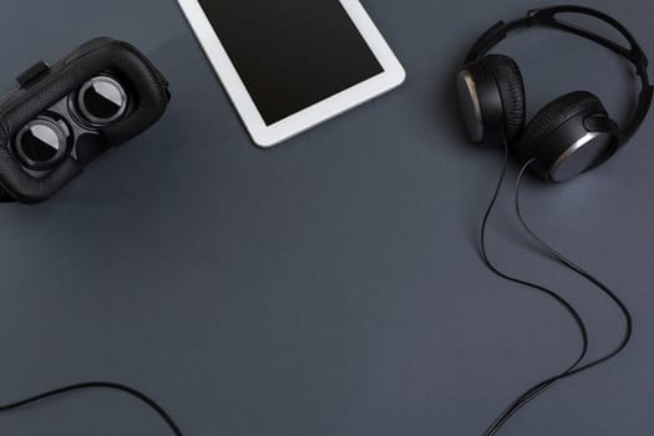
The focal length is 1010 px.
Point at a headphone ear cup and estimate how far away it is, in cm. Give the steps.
Location: (568, 137)
Endpoints: (525, 160), (607, 115)
Apparent size = sqrt((607 - 525)^2 + (160 - 115)^2) = 94 px
True size: about 7.7 cm
Depth = focal length * true size / apparent size = 1010 * 7.7 / 94 = 82.7 cm
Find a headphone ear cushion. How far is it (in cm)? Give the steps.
Location: (510, 92)
Endpoints: (500, 55), (518, 137)
Apparent size = sqrt((518 - 500)^2 + (137 - 55)^2) = 84 px
True size: about 7.0 cm
Depth = focal length * true size / apparent size = 1010 * 7.0 / 84 = 84.2 cm
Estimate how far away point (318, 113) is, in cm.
89.4
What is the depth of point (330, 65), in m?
0.908
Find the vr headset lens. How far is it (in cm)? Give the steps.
Location: (41, 143)
Endpoints: (21, 160), (62, 126)
Apparent size = sqrt((62 - 21)^2 + (160 - 126)^2) = 53 px
True size: about 4.4 cm
Depth = focal length * true size / apparent size = 1010 * 4.4 / 53 = 83.8 cm
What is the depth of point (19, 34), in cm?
93.4
